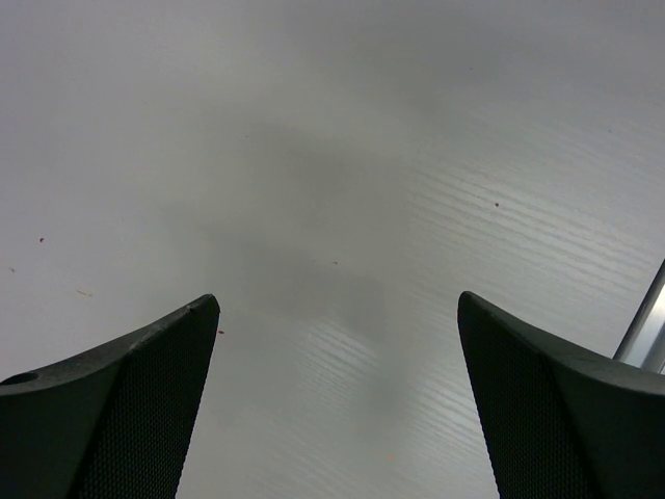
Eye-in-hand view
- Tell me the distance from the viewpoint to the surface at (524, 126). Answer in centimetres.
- Its depth is about 22.7 cm.
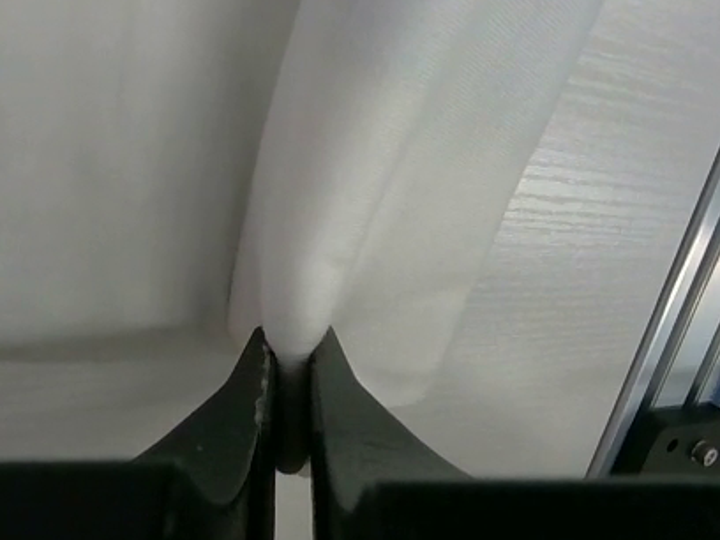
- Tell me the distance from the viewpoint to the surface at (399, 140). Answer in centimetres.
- Its depth is about 15.5 cm.
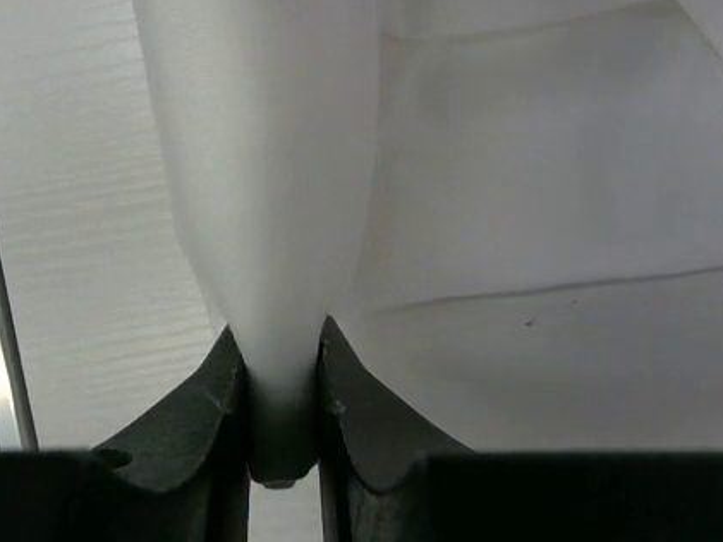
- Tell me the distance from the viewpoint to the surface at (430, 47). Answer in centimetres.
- Its depth is about 18.4 cm.
